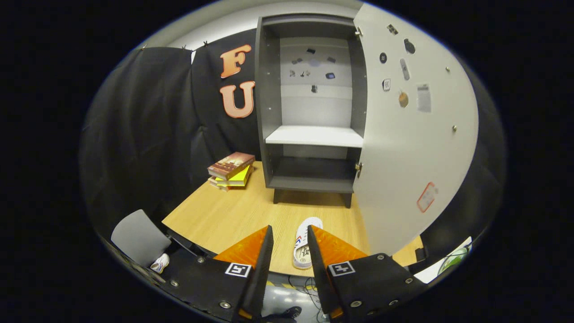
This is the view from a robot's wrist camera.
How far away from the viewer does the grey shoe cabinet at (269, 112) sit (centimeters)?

45.9 centimeters

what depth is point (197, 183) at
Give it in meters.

0.920 meters

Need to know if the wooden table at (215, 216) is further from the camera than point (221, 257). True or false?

true

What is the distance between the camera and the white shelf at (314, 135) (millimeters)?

483 millimeters

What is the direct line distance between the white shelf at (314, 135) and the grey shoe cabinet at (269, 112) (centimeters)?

17.6 centimeters

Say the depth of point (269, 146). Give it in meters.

0.502 meters

